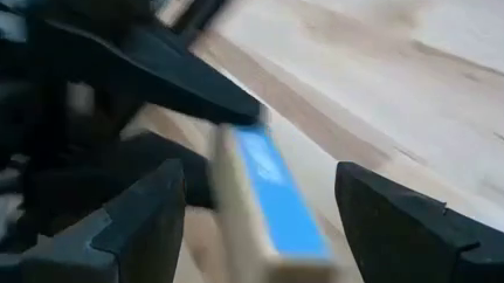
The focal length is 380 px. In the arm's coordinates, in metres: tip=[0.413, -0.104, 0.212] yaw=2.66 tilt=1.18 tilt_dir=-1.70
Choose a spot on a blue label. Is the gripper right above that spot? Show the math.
Blue label: at (271, 205)
Going straight down, the gripper lands at: (263, 175)
Error right in the picture ≈ 0.011 m
Error up in the picture ≈ -0.018 m
Picture right, in the arm's axes = (cos(yaw), sin(yaw)) = (cos(2.66), sin(2.66)) = (-0.886, 0.463)
Picture up, in the arm's axes = (-sin(yaw), cos(yaw)) = (-0.463, -0.886)
Move = error right × picture right + error up × picture up = 0.011 × (-0.886, 0.463) + (-0.018) × (-0.463, -0.886) = (-0.001, 0.021) m
New position = tip + move = (0.413, -0.104) + (-0.001, 0.021) = (0.412, -0.083) m
Length of the move = √((-0.001)² + 0.021²) = 0.021 m
Lined up (within 0.02 m)? 0.021 ≥ 0.02, so no
